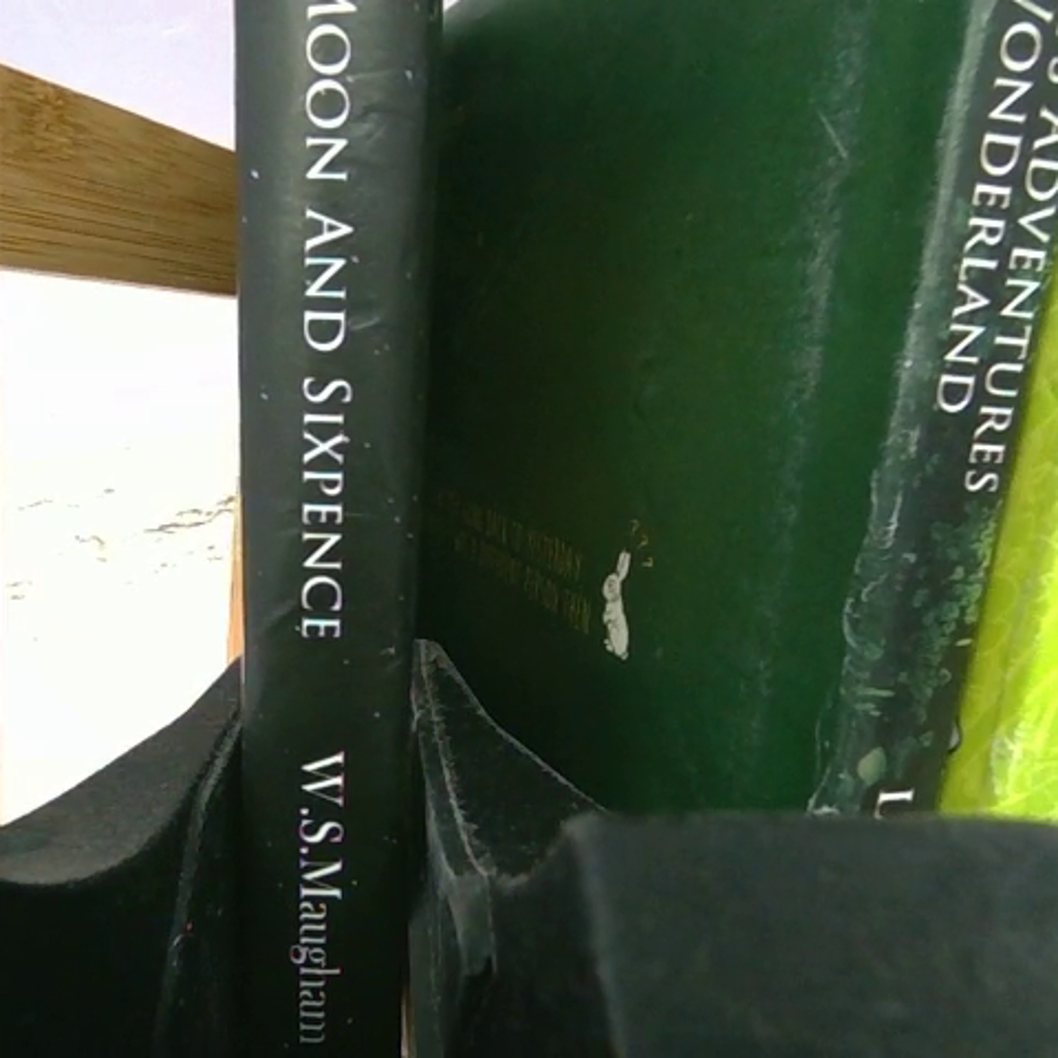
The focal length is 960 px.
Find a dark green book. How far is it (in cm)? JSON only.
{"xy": [706, 148], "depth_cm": 10.1}
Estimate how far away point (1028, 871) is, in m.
0.03
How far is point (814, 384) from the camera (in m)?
0.09
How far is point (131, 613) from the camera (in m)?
0.36
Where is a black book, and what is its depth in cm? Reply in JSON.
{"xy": [329, 54], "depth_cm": 7.6}
